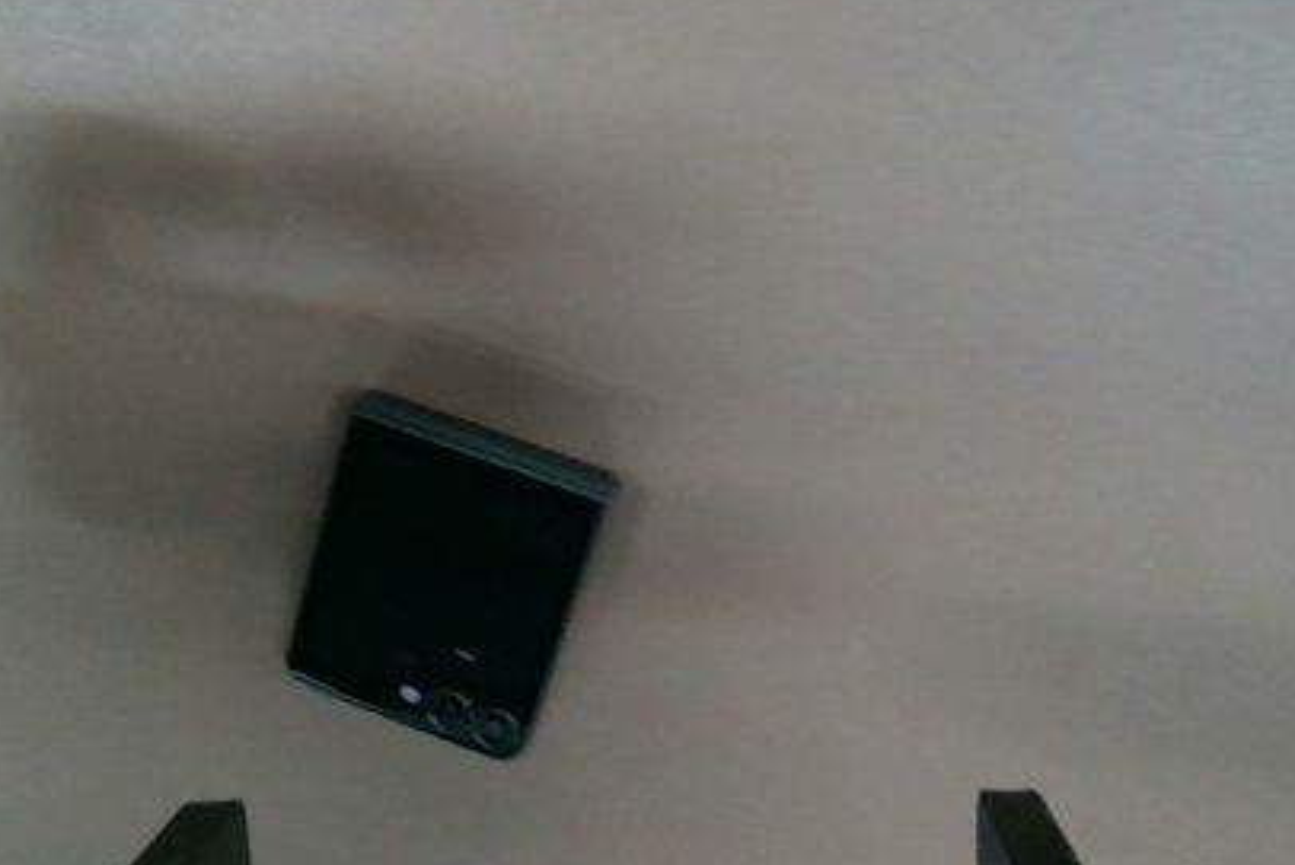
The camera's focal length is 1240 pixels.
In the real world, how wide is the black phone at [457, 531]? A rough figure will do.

0.07 meters

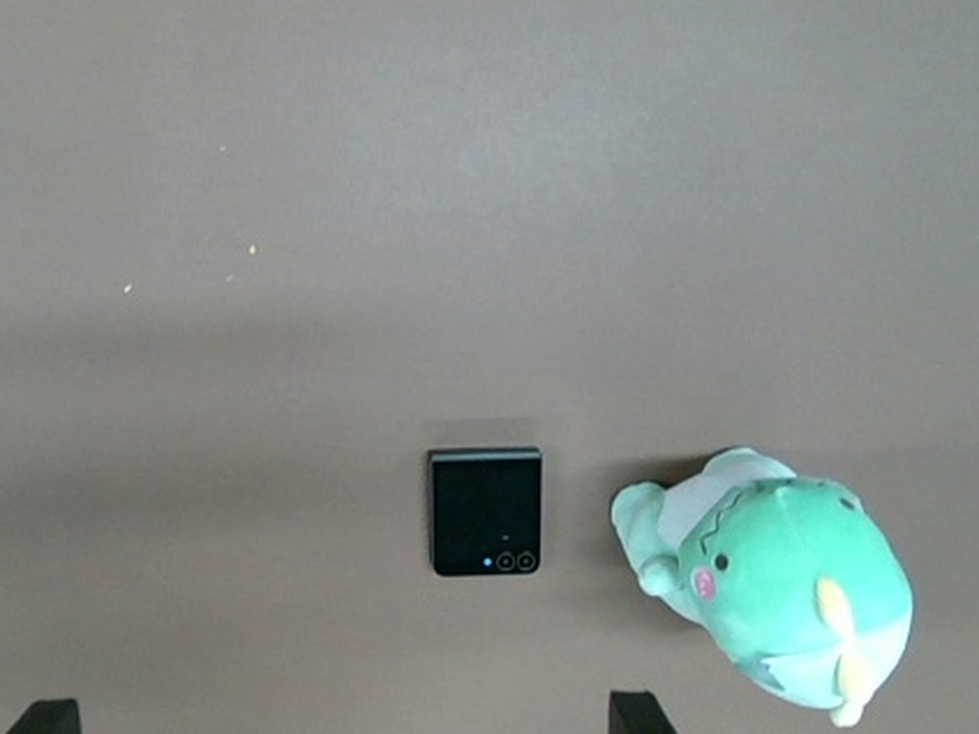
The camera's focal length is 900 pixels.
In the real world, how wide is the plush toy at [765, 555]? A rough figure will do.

0.10 meters

